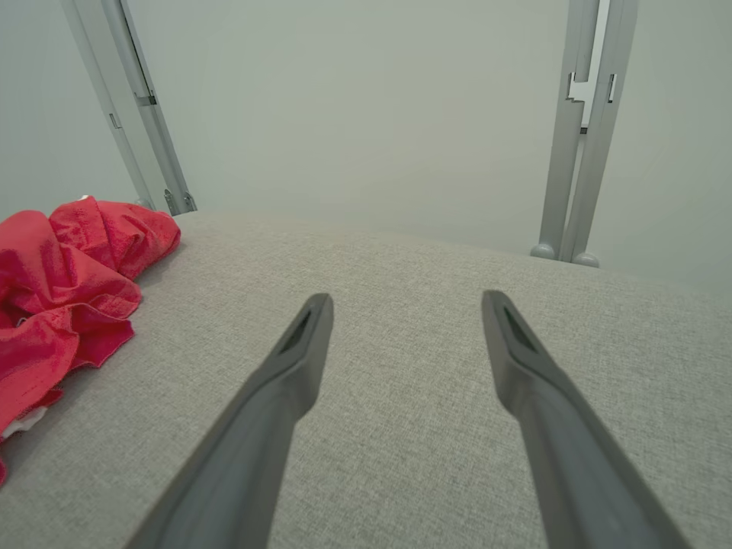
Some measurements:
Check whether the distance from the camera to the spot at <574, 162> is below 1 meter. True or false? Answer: True
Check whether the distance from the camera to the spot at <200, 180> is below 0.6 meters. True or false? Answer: False
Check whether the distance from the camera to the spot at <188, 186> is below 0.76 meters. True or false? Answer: False
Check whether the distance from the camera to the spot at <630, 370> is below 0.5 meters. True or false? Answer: True
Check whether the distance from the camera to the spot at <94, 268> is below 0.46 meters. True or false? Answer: True
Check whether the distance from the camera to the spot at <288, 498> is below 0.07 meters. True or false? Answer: False
